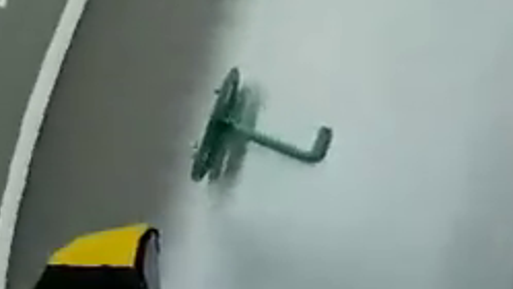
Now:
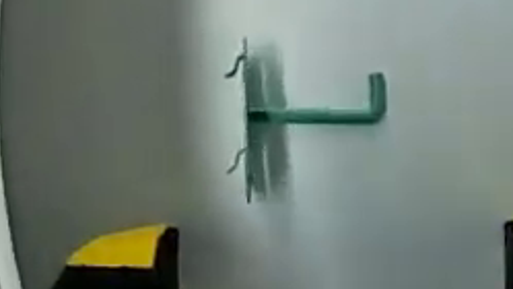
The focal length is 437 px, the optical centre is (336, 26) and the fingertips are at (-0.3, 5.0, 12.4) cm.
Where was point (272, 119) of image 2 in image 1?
[238, 134]
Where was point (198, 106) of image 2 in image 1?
[193, 108]
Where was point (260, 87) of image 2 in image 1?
[242, 110]
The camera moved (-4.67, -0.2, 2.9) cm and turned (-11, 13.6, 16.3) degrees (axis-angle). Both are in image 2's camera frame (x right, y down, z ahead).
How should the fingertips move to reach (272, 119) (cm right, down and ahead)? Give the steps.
Match in image 1: (238, 134)
Lens distortion: small
With the camera's turn undone = (238, 134) rotated by (11, -13.6, -16.3) degrees = (153, 93)
Shift in x = 153 - 272 = -119 px
Pixels from centre = 153 - 336 = -183 px
Depth = (focal length * move right - pixels from centre * move ahead) / shift = (437 * (-4.67) - (-183) * 2.9) / (-119) = (-2040.79 - (-530.7)) / (-119) = -1510.09 / (-119) = 12.7 cm
Right of the camera = (x - centre x) * depth / focal length = (272 - 336) * 12.7 / 437 = -1.9 cm
Down from the camera = (y - centre y) * depth / focal length = (119 - 26) * 12.7 / 437 = 2.7 cm
From the fingertips = (right, down, depth) - fingertips = (-1.9, 2.7, 12.7) - (-0.3, 5.0, 12.4) = (-1.6, -2.3, 0.3) cm
Between the fingers? no
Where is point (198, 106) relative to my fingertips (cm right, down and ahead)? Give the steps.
Match in image 1: (193, 108)
Lens distortion: small
With the camera's turn undone = (193, 108) rotated by (11, -13.6, -16.3) degrees = (94, 83)
Shift in x = 94 - 198 = -104 px
Pixels from centre = 94 - 336 = -242 px
Depth = (focal length * move right - pixels from centre * move ahead) / shift = (437 * (-4.67) - (-242) * 2.9) / (-104) = (-2040.79 - (-701.8)) / (-104) = -1338.99 / (-104) = 12.9 cm
Right of the camera ~ -4.3 cm
Down from the camera ~ 2.5 cm
From the fingertips = (right, down, depth) - fingertips = (-4.3, 2.5, 12.9) - (-0.3, 5.0, 12.4) = (-4.0, -2.5, 0.5) cm
Between the fingers? no
